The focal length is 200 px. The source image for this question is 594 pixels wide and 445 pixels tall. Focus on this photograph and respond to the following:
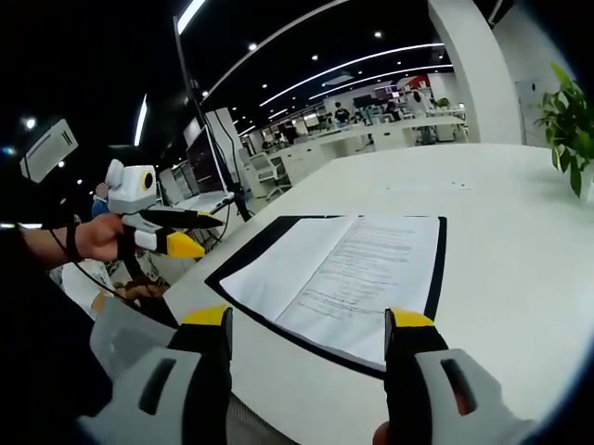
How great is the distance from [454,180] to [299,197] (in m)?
0.555

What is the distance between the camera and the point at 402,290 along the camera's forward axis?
22.5 centimetres

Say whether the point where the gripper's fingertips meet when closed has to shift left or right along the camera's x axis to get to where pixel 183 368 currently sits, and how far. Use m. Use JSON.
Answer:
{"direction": "left", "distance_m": 0.047}

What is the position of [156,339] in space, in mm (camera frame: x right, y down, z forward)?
(-277, 211, 241)

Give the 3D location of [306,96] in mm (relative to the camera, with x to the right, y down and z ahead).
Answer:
(62, -3908, 4959)

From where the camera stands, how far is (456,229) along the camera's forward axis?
28.2 centimetres

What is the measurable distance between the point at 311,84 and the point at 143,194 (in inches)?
244.47

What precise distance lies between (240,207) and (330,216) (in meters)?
0.429

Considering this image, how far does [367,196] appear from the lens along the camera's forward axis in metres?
0.542

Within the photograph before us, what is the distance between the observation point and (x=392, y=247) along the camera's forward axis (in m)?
0.308

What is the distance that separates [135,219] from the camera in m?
0.187

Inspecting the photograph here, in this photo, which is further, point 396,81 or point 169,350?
point 396,81

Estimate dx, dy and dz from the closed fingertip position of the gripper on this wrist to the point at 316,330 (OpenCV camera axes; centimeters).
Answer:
(1.1, 6.8, 9.6)

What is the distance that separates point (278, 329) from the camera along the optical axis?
25.5 centimetres

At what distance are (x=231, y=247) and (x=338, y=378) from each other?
496mm

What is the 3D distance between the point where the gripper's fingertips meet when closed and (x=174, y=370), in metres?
0.097

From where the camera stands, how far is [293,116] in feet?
16.955

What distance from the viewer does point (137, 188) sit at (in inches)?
7.39

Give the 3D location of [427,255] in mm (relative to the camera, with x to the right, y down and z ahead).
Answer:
(190, 44, 260)

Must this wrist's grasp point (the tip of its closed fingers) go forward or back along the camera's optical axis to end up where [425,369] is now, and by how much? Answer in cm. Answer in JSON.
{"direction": "back", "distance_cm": 8.2}

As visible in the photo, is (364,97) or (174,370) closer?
(174,370)

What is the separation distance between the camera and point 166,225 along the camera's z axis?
25.7cm

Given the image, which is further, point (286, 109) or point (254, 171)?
point (286, 109)

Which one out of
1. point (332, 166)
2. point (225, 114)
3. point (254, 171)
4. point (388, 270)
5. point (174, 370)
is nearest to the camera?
point (174, 370)

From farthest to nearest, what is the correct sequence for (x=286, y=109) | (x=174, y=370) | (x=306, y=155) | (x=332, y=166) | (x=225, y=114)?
(x=286, y=109) > (x=225, y=114) > (x=306, y=155) > (x=332, y=166) > (x=174, y=370)

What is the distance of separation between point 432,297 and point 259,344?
24.5 cm

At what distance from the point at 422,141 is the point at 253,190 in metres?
3.840
